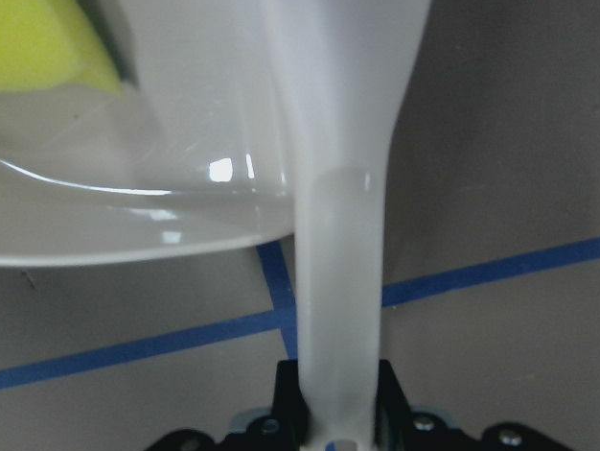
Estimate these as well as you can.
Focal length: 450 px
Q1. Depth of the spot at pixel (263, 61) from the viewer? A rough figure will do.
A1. 15 cm or so.

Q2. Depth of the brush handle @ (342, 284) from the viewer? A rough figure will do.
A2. 12 cm or so.

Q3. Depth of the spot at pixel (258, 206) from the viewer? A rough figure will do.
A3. 17 cm or so.

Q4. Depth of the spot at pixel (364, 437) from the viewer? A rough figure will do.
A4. 13 cm or so.

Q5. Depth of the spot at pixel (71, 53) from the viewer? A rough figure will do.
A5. 15 cm or so.

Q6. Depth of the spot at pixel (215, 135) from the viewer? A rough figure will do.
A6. 16 cm or so.

